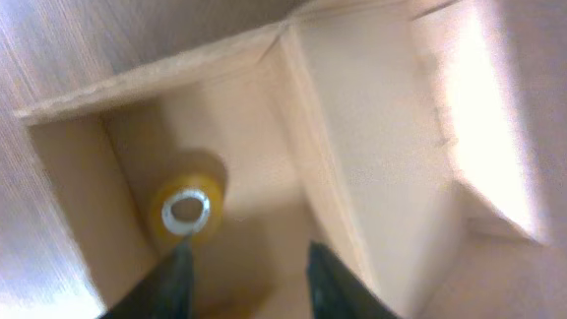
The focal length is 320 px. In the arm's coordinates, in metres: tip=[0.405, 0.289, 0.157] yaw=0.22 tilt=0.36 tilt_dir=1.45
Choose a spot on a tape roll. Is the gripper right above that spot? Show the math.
Tape roll: pixel (190, 187)
Spot straight below the gripper: (227, 164)
Gap right in the image ≈ -0.029 m
Gap up in the image ≈ -0.017 m
Image right, in the arm's axes = (cos(yaw), sin(yaw)) = (cos(0.22), sin(0.22)) = (0.976, 0.218)
Image up, in the arm's axes = (-sin(yaw), cos(yaw)) = (-0.218, 0.976)
Move = gap right * image right + gap up * image up = -0.029 * (0.976, 0.218) + (-0.017) * (-0.218, 0.976) = (-0.025, -0.023) m
Goal = tip + move = (0.405, 0.289) + (-0.025, -0.023) = (0.380, 0.266) m
Length of the move = sqrt((-0.025)^2 + (-0.023)^2) = 0.034 m
Lined up (within 0.02 m)? 0.034 >= 0.02, so no
